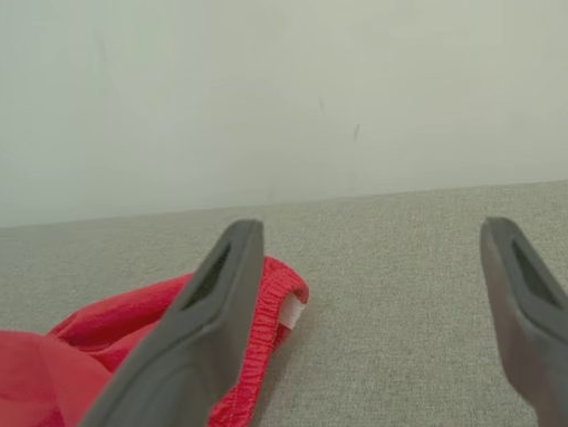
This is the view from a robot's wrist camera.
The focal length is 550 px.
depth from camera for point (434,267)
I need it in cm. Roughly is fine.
33 cm
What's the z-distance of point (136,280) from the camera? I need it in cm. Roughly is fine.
40 cm
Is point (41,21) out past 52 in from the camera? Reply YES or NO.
NO
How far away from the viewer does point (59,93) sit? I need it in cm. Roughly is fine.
67 cm
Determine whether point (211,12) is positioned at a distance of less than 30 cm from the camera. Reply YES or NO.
NO
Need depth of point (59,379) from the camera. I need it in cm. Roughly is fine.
25 cm
